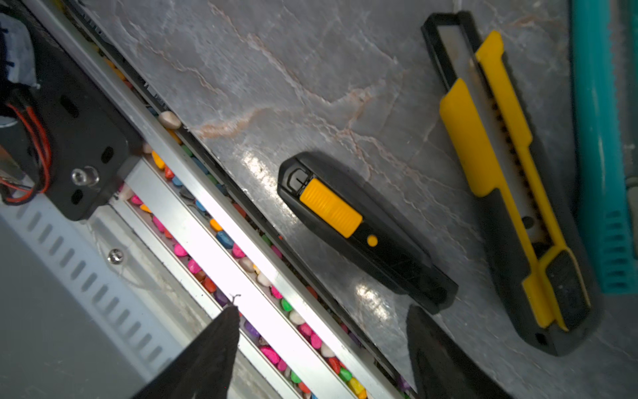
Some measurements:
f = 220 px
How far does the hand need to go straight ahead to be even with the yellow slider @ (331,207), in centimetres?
3.4 cm more.
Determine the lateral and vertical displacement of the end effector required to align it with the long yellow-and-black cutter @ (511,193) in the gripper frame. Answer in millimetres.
In the end effector's frame, pointing the fingers straight at the long yellow-and-black cutter @ (511,193) calls for a shift of 86 mm right and 43 mm up.
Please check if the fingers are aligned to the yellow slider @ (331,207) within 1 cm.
no
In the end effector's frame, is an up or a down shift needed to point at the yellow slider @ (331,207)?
In gripper coordinates, the vertical direction toward the yellow slider @ (331,207) is up.
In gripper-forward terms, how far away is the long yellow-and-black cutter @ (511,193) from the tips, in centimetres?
About 2.9 cm.
